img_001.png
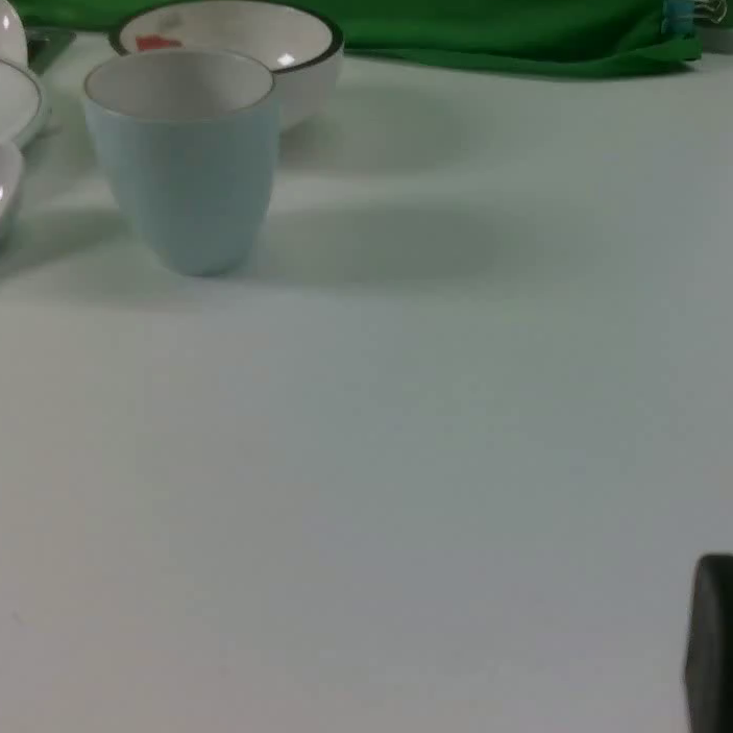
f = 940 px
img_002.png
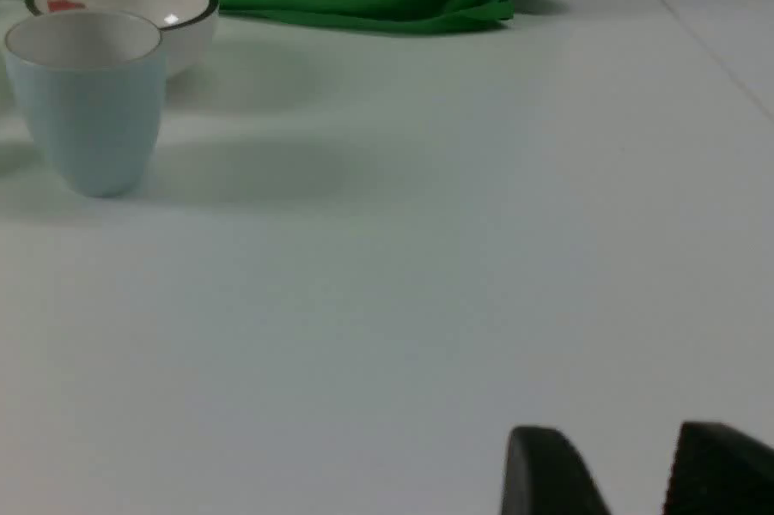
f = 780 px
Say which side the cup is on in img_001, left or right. Left.
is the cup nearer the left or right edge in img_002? Left.
